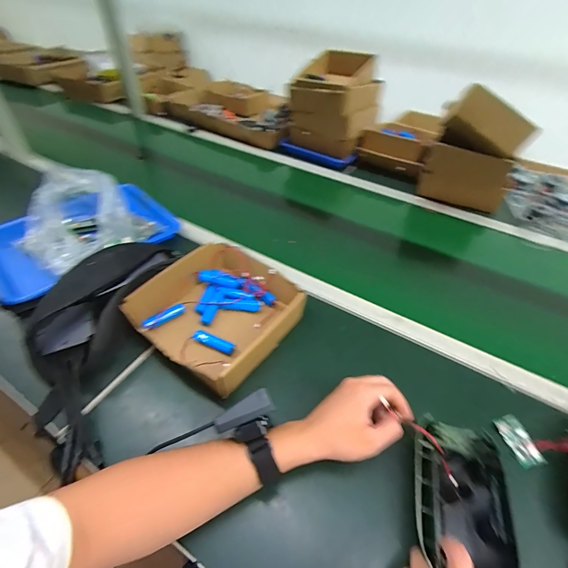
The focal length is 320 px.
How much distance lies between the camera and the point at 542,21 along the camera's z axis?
64.68 inches

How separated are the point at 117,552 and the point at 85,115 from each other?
1.615 m

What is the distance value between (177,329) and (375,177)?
76.1 centimetres

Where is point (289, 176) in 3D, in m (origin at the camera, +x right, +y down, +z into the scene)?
(0.020, -0.376, 1.109)

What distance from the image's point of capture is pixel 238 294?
0.567 meters

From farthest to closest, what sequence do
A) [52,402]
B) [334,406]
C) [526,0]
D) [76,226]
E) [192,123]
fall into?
[526,0] → [192,123] → [76,226] → [52,402] → [334,406]

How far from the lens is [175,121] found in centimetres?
118.6

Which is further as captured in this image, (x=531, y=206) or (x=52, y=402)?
(x=531, y=206)

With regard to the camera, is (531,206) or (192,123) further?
(192,123)

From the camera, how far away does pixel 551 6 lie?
1575 millimetres

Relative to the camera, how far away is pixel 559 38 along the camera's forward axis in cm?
166.1

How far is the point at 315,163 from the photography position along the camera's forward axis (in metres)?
0.995

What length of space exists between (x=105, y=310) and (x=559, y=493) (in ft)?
2.083

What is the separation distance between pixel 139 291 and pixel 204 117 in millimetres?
868

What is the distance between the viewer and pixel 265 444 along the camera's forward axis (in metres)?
0.350

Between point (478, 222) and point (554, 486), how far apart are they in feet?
1.998

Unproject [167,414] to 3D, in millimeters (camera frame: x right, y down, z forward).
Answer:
(-158, 178, 430)

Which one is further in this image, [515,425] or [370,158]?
[370,158]

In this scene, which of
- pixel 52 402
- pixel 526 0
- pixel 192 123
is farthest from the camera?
pixel 526 0

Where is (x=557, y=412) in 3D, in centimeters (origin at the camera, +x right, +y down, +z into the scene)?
(37.8, 17.7, 43.7)

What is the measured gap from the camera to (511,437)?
42.0 centimetres

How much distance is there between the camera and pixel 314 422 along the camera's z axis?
374mm

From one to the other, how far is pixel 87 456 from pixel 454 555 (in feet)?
1.324
